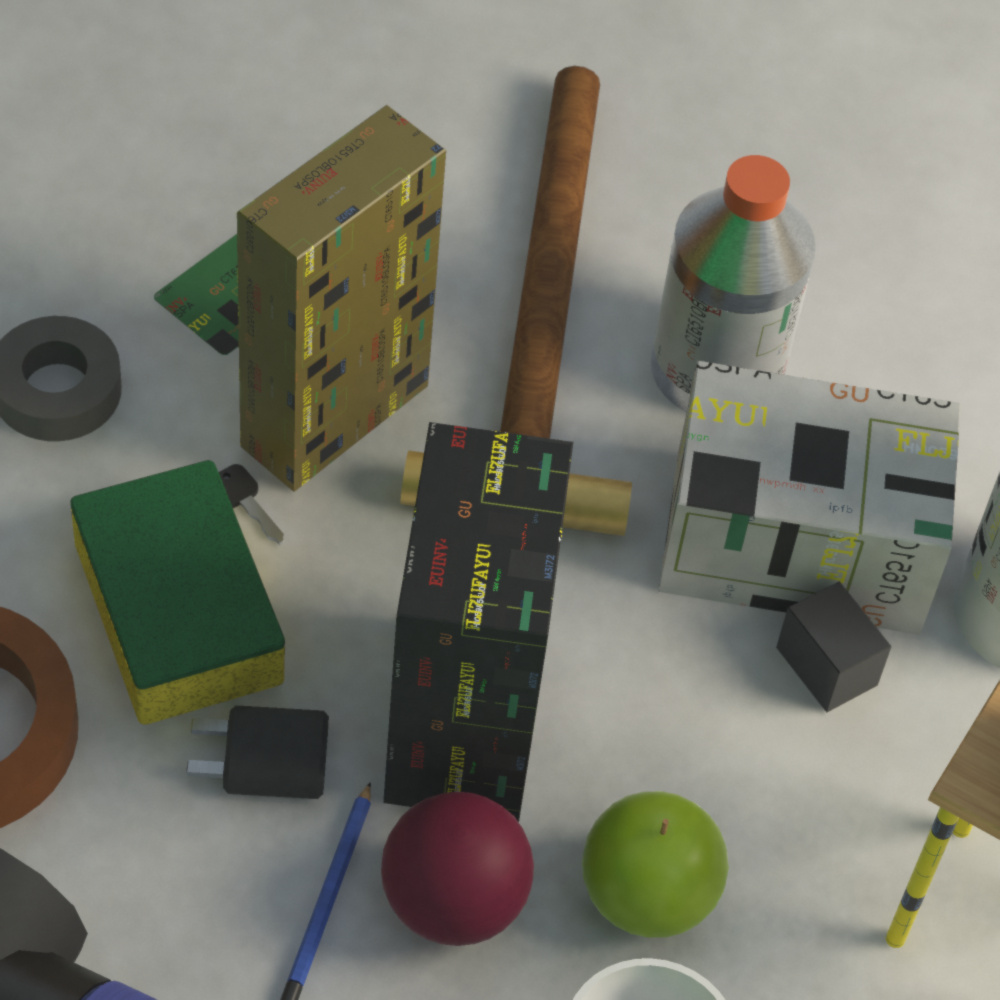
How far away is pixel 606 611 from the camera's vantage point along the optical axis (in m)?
1.320

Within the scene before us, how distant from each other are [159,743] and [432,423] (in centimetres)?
21.1

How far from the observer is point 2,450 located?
4.428 ft

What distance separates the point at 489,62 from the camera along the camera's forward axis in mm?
1520

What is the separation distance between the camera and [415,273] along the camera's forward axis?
4.258ft

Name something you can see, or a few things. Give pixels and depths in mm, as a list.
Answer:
- charger [267,751]: 1244 mm
- hammer [552,303]: 1394 mm

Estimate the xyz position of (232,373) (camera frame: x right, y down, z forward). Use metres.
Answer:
(-0.135, -0.064, 1.386)

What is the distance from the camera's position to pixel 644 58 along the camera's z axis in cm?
153.0

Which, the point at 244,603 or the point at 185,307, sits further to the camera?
the point at 185,307

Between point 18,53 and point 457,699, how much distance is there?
526 millimetres

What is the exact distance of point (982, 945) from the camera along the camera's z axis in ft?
4.045

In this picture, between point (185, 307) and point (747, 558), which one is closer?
point (747, 558)

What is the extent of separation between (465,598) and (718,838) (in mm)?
170

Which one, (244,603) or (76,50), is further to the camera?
(76,50)

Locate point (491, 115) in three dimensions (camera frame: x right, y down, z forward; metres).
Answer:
(-0.005, -0.209, 1.498)

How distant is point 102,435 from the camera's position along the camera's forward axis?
1.359 m

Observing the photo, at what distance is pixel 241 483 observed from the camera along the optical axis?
1.344 metres

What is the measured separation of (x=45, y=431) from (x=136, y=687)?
0.169 meters
